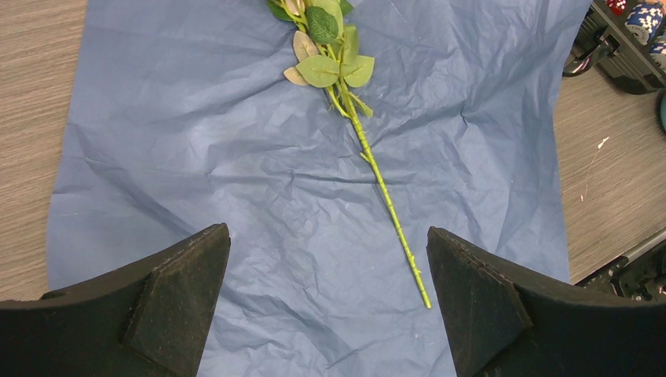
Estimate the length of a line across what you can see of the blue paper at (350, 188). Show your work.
Physical span ≈ 54.6 cm
Edge pixels: (55, 188), (559, 188)
Span in the image = 559 - 55 = 504 px
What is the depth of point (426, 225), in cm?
38.3
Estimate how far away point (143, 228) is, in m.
0.305
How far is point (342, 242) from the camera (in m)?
0.354
